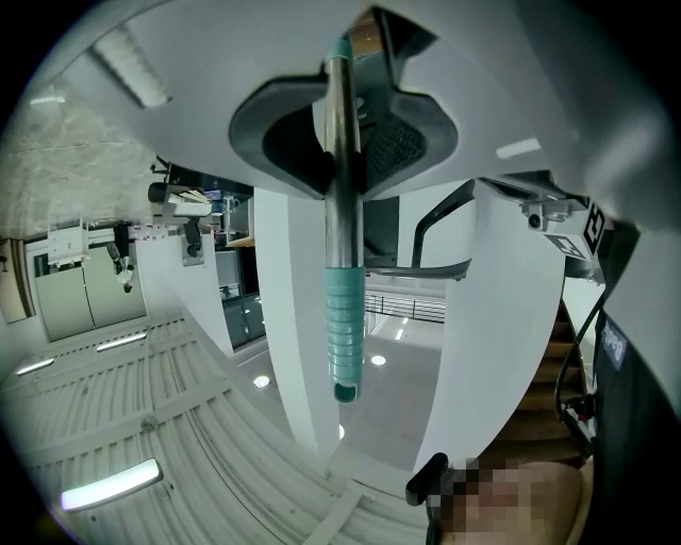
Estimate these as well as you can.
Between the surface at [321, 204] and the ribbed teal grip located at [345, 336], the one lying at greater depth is the surface at [321, 204].
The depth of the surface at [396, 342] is 6.9 meters.
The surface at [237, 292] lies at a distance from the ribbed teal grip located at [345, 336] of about 6.9 meters.
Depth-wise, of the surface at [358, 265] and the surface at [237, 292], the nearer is the surface at [358, 265].
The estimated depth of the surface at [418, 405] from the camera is 3.7 meters.
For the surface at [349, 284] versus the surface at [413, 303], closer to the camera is the surface at [349, 284].
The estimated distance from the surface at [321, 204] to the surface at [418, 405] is 5.6 meters.
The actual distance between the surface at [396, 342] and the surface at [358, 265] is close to 7.8 meters.
